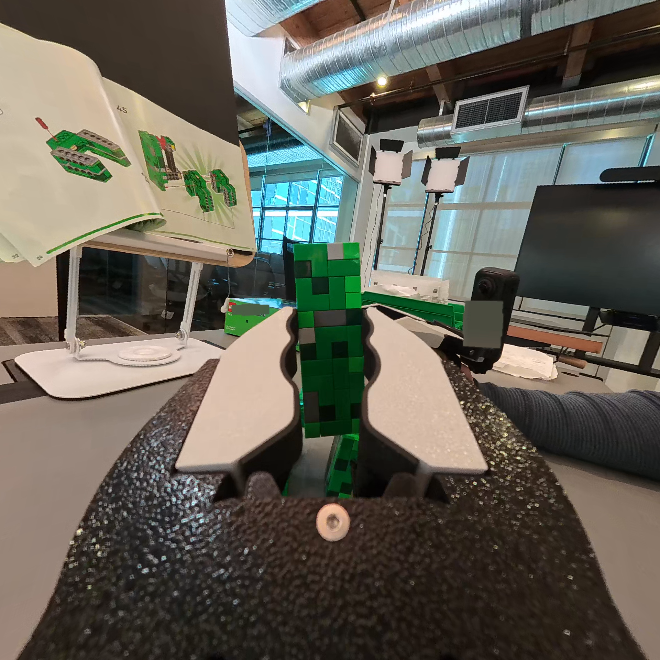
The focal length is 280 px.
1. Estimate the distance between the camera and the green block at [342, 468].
Approx. 0.19 metres.
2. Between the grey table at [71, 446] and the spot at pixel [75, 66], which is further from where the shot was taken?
The spot at pixel [75, 66].
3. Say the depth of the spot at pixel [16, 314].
Approx. 2.65 metres.
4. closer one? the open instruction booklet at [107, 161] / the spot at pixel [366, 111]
The open instruction booklet at [107, 161].
